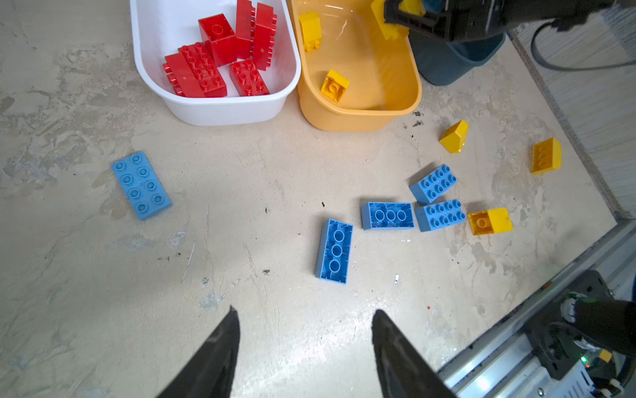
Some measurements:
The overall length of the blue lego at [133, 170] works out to 6.6 cm.
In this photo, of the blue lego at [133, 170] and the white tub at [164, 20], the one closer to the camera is the blue lego.
